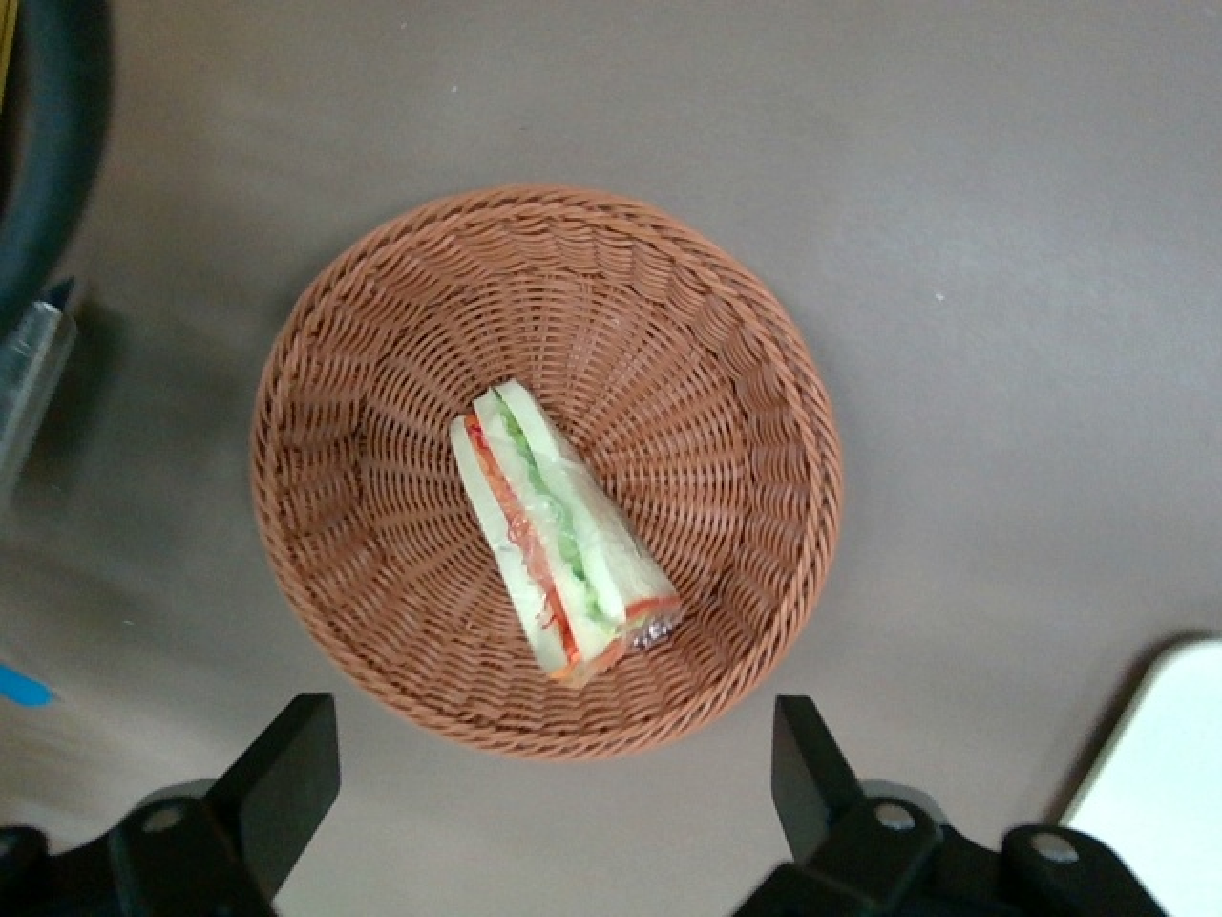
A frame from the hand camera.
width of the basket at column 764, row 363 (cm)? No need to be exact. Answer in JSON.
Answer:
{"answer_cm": 29}
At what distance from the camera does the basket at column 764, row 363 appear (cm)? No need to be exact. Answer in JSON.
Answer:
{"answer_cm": 34}
